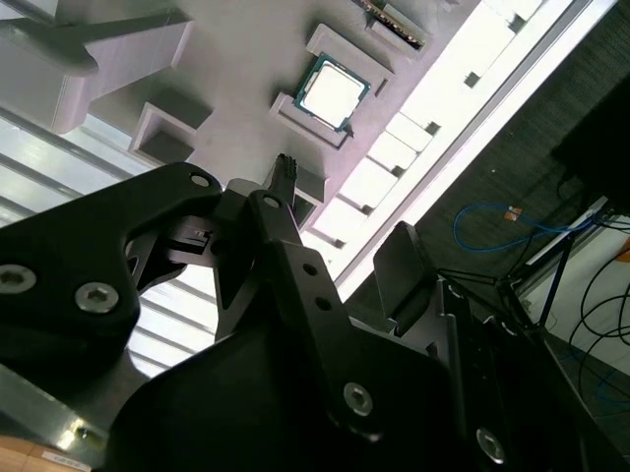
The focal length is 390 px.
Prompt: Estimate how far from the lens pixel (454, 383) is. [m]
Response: I'd say 0.081 m.

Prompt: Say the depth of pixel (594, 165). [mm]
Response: Its depth is about 1156 mm.

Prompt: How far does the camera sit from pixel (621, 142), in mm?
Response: It's about 1116 mm away.

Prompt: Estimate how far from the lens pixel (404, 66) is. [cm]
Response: It's about 25.1 cm away.

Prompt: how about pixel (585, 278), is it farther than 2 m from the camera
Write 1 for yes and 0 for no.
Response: 0

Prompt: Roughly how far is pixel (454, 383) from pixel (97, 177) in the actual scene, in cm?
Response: Looks like 31.5 cm.

